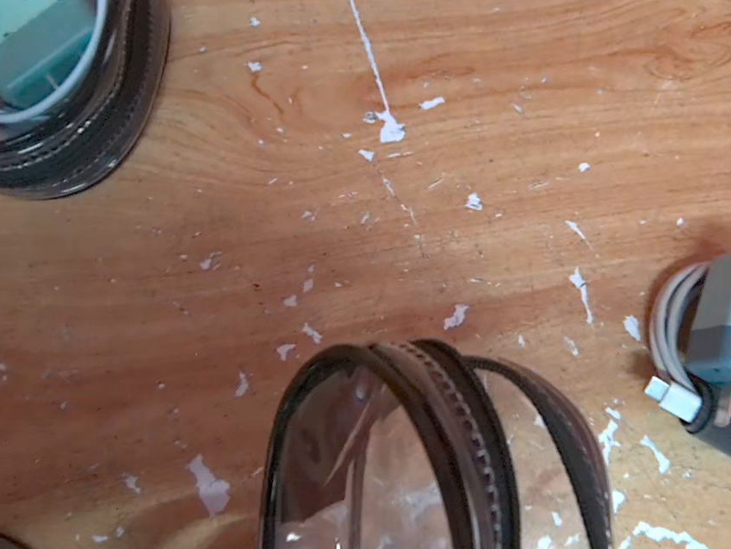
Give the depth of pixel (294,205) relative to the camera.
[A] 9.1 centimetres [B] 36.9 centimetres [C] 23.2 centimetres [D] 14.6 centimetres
[C] 23.2 centimetres
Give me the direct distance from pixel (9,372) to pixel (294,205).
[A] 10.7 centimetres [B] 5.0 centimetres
[A] 10.7 centimetres
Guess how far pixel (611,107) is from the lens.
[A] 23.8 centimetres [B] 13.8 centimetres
[A] 23.8 centimetres
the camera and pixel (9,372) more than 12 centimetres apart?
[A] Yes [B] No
[A] Yes
